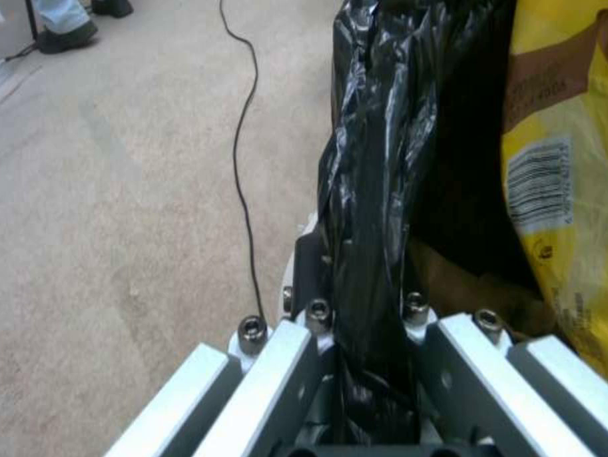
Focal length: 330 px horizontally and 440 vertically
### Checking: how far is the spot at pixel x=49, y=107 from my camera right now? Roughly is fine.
approximately 97 cm

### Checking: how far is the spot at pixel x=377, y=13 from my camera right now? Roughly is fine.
approximately 13 cm

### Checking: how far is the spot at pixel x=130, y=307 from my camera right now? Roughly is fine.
approximately 54 cm

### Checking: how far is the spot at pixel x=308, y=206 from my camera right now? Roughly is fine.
approximately 64 cm

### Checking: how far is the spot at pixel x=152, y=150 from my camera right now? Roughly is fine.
approximately 79 cm

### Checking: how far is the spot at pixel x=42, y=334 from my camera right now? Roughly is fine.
approximately 53 cm

